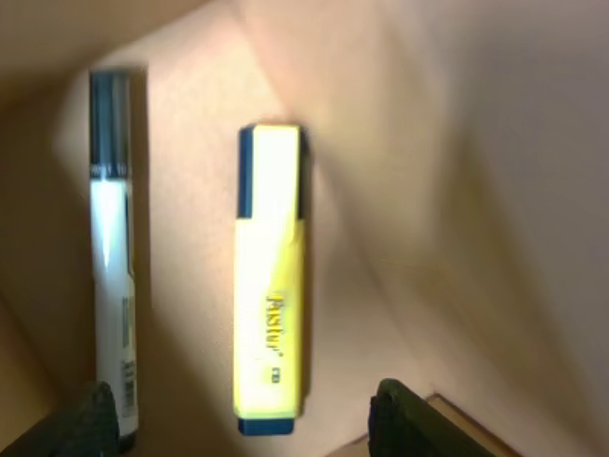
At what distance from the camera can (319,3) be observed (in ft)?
0.395

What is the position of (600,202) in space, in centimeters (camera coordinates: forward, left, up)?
(11.4, -6.3, 0.5)

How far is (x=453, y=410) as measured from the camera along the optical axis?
20.0cm

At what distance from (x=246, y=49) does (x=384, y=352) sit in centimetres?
13.2

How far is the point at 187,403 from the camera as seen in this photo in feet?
0.622

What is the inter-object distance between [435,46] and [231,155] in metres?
0.102

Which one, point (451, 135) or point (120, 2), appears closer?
point (451, 135)

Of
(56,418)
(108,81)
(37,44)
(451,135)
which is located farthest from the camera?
(108,81)

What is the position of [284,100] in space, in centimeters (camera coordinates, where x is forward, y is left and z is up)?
(18.5, 0.8, 4.8)

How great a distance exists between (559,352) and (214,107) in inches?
5.28

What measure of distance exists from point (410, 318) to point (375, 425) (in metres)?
0.100

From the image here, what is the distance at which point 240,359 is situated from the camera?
18.0 cm

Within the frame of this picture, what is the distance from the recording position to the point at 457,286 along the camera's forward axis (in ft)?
0.465

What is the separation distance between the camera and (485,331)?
14.2cm

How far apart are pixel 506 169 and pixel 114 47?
0.440 ft

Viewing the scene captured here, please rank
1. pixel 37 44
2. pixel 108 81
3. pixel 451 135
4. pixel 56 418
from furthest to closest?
pixel 108 81
pixel 37 44
pixel 451 135
pixel 56 418

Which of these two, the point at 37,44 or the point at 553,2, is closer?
the point at 553,2

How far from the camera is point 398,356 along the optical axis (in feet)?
0.685

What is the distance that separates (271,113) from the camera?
0.618 feet

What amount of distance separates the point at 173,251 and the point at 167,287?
1.4cm

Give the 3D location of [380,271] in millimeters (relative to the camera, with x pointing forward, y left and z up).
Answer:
(195, -29, -16)

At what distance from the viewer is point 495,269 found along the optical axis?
12.0cm
